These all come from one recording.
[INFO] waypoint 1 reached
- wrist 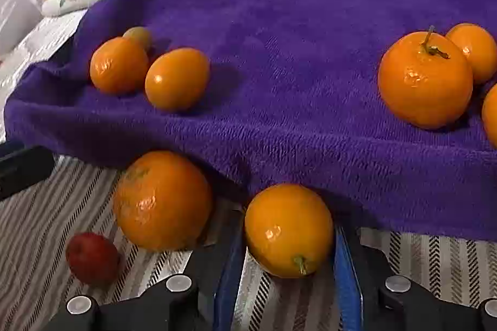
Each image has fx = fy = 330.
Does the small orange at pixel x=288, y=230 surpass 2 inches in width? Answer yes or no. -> no
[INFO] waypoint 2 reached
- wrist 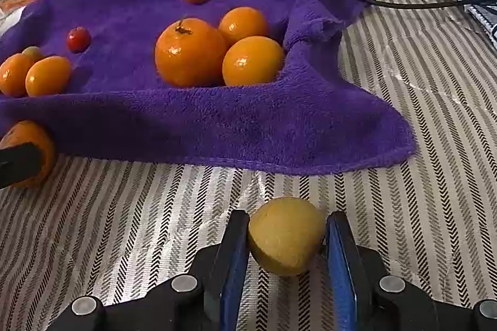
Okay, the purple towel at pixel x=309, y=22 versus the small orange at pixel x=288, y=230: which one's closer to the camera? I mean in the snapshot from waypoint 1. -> the small orange
